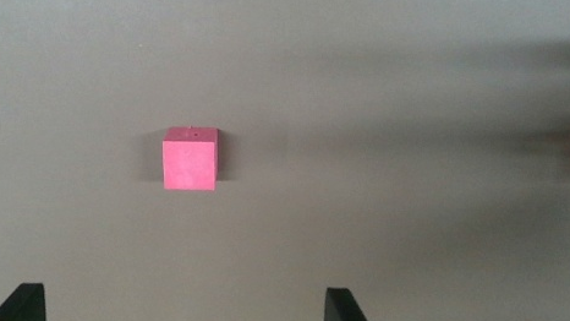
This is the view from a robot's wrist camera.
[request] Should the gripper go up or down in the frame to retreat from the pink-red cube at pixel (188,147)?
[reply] down
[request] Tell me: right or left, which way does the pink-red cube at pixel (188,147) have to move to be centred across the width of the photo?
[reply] right
